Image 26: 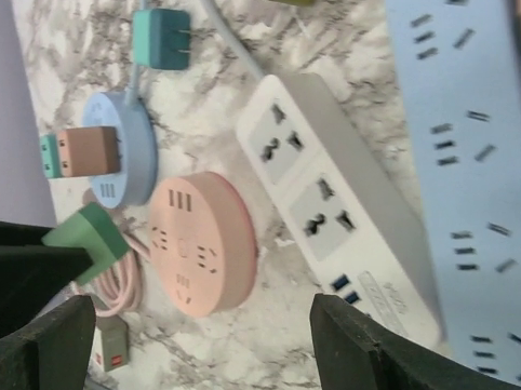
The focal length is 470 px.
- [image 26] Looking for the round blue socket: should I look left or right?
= left
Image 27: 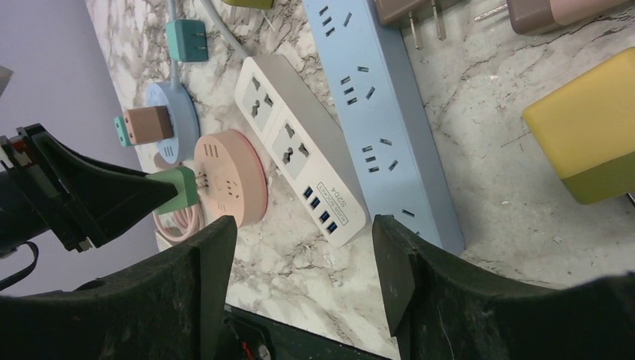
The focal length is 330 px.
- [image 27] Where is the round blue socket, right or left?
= left
